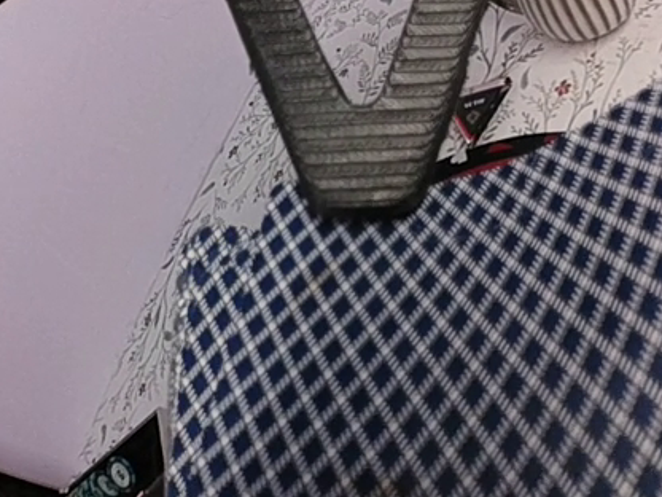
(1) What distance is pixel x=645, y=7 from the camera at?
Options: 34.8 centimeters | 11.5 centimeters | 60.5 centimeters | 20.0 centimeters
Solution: 34.8 centimeters
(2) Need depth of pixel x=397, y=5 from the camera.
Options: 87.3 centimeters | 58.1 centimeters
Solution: 58.1 centimeters
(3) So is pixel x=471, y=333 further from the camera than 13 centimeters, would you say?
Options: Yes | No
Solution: No
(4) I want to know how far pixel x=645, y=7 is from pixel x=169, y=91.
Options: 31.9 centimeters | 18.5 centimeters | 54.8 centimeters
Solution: 54.8 centimeters
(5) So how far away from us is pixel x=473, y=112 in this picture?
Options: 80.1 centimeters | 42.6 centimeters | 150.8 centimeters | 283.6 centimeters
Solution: 42.6 centimeters
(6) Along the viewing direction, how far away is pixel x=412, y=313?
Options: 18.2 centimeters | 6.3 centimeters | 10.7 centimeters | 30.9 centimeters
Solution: 6.3 centimeters
